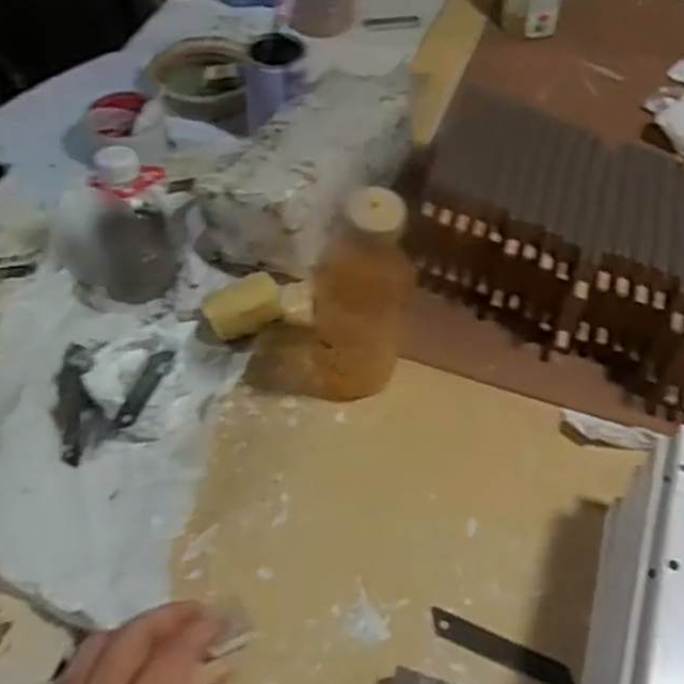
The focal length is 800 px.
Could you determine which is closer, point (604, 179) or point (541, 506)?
point (541, 506)

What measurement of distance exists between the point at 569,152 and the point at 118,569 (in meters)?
0.53

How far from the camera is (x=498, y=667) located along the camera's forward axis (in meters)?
0.54

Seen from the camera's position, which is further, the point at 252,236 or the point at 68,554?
the point at 252,236

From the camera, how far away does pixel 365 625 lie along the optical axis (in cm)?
56.6

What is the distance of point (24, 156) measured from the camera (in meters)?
0.87

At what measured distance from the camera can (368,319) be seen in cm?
59.4

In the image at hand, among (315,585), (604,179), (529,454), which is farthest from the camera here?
(604,179)

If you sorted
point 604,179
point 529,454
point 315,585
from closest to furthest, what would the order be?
point 315,585, point 529,454, point 604,179

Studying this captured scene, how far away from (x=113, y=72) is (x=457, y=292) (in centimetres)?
55.8

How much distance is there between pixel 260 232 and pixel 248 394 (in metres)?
0.14

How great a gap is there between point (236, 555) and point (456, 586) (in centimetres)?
15.7

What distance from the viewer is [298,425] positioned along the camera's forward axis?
66.0cm

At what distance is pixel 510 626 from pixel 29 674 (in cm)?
31.7

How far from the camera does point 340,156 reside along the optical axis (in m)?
0.72

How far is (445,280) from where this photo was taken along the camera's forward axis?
0.72 meters

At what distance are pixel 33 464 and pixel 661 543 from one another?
0.45 metres

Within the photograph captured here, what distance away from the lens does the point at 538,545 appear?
1.967ft

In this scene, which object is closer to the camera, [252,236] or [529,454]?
[529,454]

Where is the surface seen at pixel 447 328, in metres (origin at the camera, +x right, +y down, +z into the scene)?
(0.099, -0.014, 0.743)

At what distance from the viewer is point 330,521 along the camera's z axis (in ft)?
2.00

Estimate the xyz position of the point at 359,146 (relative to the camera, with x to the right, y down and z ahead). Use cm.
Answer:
(1.6, -18.3, 73.6)

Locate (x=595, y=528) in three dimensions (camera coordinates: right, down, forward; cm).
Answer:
(18.9, 13.7, 60.5)
